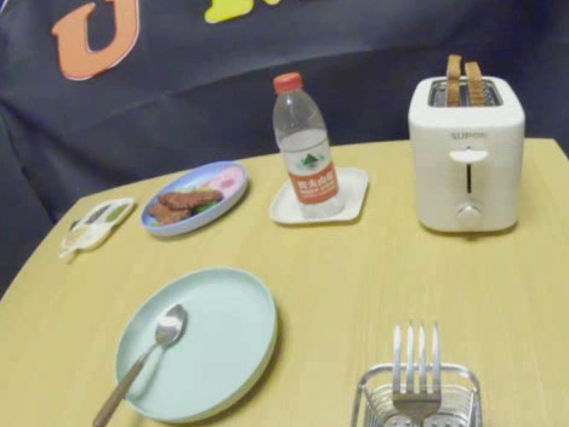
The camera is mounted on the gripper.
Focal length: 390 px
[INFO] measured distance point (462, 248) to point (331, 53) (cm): 56.7
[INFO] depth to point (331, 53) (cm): 75.8
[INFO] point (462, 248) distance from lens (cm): 41.6
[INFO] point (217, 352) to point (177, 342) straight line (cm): 6.4
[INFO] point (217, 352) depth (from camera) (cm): 38.9
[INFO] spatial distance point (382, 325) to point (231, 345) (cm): 16.3
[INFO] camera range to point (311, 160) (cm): 48.8
